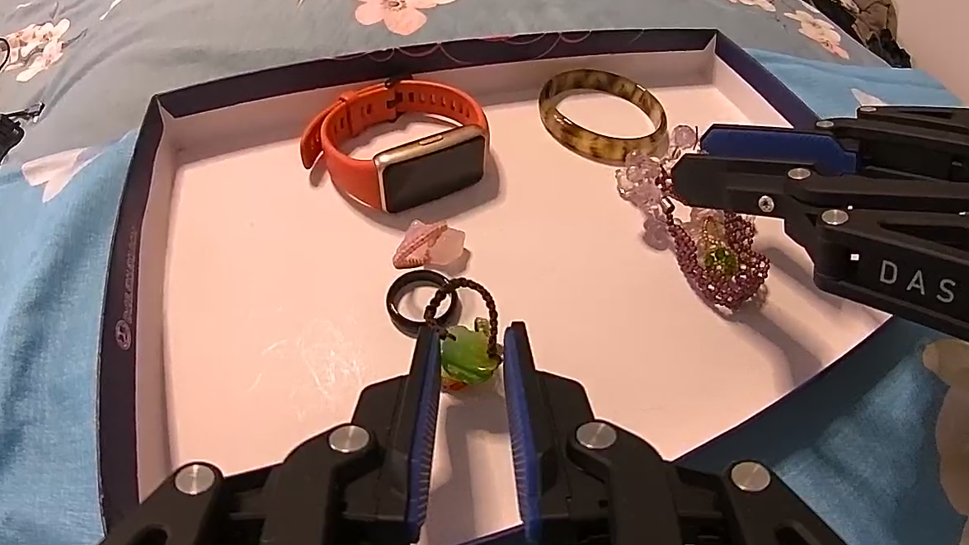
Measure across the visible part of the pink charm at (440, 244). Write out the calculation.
True size ≈ 2.2 cm
Edge pixels: (399, 244), (463, 244)
Apparent size = 463 - 399 = 64 px
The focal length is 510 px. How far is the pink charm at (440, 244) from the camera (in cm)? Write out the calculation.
Depth = focal length · true size / apparent size = 510 · 2.2 / 64 = 17.5 cm
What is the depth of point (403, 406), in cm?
8.9
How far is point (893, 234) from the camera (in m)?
0.081
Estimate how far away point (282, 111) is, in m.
0.206
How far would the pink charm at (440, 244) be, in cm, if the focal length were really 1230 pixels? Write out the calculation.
Depth = focal length · true size / apparent size = 1230 · 2.2 / 64 = 42.3 cm
